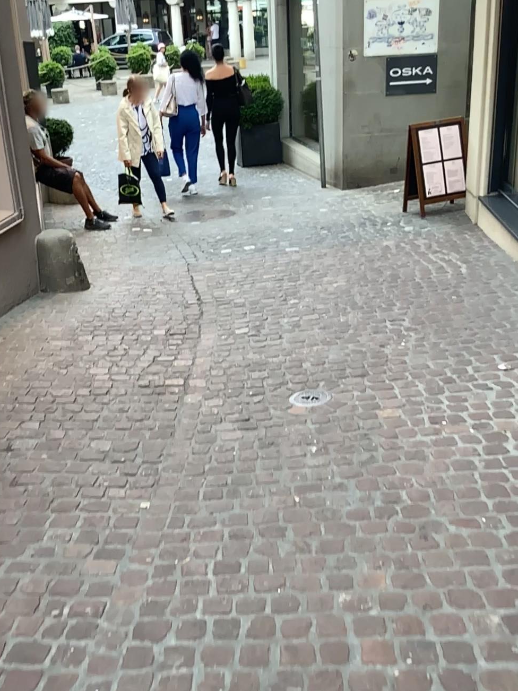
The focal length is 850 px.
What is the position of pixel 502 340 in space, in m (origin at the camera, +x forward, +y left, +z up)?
(4.62, -1.32, 0.03)

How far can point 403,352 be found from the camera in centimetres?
456

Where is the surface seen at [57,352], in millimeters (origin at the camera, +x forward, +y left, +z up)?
(4848, 1161, -40)

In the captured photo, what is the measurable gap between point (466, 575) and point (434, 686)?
52cm

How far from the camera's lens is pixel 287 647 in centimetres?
232

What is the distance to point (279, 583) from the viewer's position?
8.58 feet

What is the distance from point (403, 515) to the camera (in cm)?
296

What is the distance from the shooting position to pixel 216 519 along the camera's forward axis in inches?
119

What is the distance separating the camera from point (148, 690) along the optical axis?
218 centimetres

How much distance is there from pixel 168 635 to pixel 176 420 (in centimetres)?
159

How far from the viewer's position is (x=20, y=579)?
2691 millimetres

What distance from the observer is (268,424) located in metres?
3.81

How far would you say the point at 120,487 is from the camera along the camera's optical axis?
3294 mm

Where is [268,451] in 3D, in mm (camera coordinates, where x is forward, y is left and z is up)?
(3536, -38, -447)
